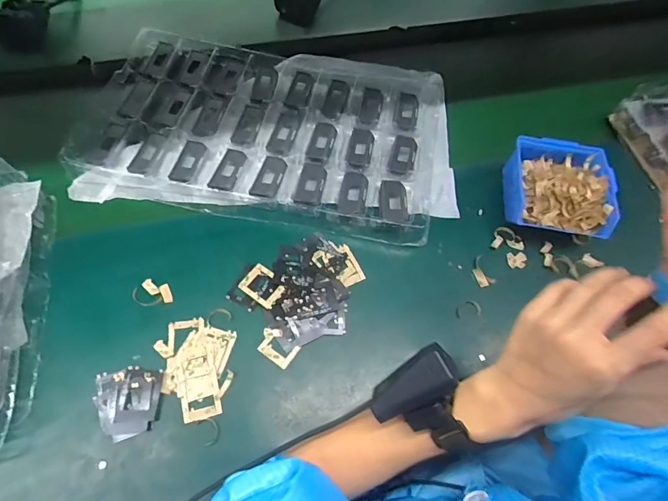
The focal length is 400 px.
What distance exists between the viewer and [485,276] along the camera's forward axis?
0.520 metres

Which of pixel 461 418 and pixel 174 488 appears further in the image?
pixel 174 488

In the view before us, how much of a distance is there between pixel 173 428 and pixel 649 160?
2.441ft

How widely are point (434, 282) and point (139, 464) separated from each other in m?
0.388

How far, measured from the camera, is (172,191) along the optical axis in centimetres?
55.1

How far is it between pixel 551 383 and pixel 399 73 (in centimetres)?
56.9

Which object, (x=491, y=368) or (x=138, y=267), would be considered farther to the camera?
(x=138, y=267)

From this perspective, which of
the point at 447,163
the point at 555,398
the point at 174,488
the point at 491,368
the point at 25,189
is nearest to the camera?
the point at 555,398

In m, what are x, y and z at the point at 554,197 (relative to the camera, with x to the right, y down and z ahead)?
(0.290, -0.070, 0.527)

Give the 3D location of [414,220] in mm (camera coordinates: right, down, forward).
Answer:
(105, -39, 522)

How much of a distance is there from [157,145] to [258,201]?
6.98 inches

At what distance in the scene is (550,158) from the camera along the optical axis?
587 millimetres

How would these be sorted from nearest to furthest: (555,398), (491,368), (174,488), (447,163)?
(555,398)
(491,368)
(174,488)
(447,163)

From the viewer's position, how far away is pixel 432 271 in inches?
20.68

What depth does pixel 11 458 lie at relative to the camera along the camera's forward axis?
0.404m

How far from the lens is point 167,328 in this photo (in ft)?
1.531

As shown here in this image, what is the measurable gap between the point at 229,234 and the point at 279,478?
1.044 ft

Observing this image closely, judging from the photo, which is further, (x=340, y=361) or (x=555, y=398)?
(x=340, y=361)

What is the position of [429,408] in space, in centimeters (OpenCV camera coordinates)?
(7.1, 11.7, 29.6)

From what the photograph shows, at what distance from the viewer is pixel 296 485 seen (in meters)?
0.266

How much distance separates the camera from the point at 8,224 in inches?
18.24

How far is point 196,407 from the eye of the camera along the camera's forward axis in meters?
0.431

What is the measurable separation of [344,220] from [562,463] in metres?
0.351
